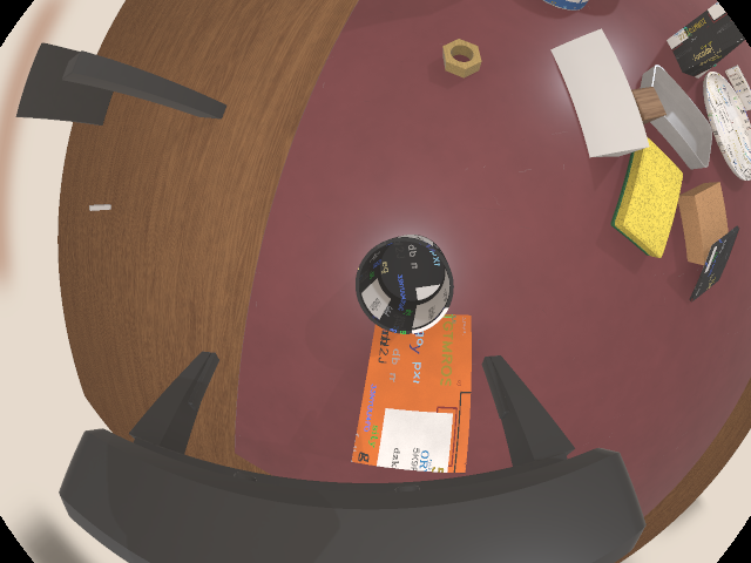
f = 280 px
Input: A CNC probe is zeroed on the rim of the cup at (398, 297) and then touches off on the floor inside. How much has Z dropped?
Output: 7.1 centimeters.
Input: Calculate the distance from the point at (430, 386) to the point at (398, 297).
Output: 8.4 centimeters.
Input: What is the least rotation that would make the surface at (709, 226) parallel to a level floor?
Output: 0 degrees.
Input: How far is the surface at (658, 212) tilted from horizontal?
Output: 0 degrees.
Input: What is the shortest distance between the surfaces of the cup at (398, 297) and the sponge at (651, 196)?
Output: 17.2 centimeters.
